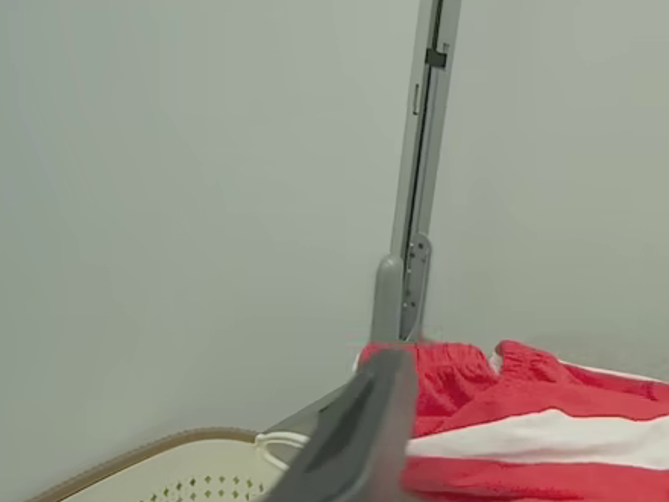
nearest to cam (the spot at 548,493|the spot at 120,455) = spot at 548,493
nearest to cam (the spot at 390,11|the spot at 65,384) = spot at 65,384
nearest to cam (the spot at 627,138|the spot at 106,188) = spot at 106,188
3D dist the spot at 546,176 to the spot at 548,493 (mm) = 700
the spot at 546,176 camera depth (mm) = 954
est. distance the spot at 390,11 to the spot at 65,384 (mm) = 502
